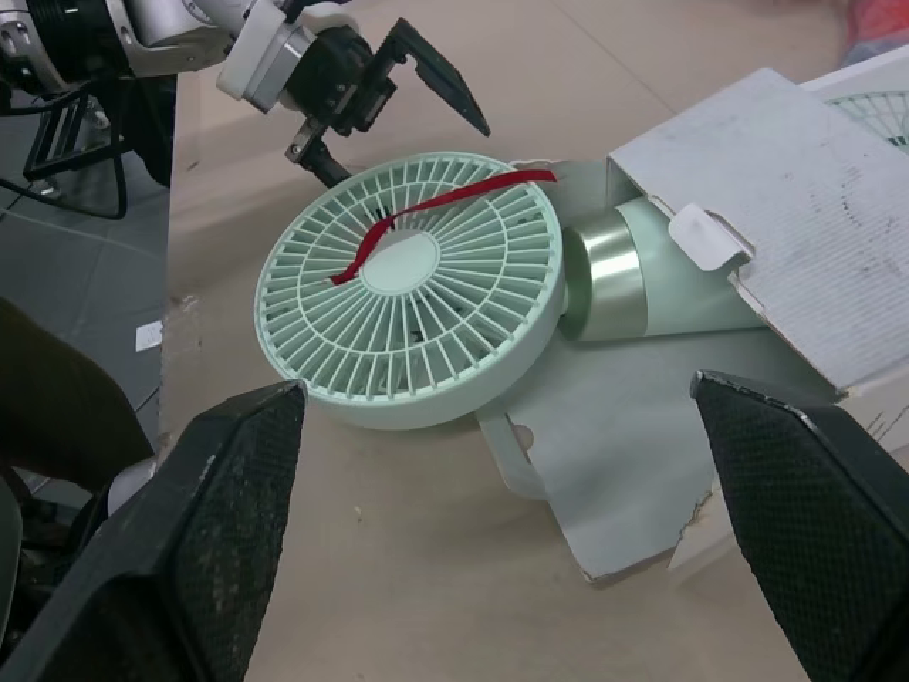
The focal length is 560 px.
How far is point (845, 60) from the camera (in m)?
0.390
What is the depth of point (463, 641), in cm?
22.0
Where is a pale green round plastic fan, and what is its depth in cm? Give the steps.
Pixel: (449, 311)
Endpoints: (257, 332), (562, 256)
Size in pixels = √((562 − 257)² + (332 − 256)²) = 314 px
Actual size ≈ 13.9 cm
Depth = focal length × actual size / size in pixels = 560 × 13.9 / 314 = 24.8 cm
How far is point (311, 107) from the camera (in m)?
0.303
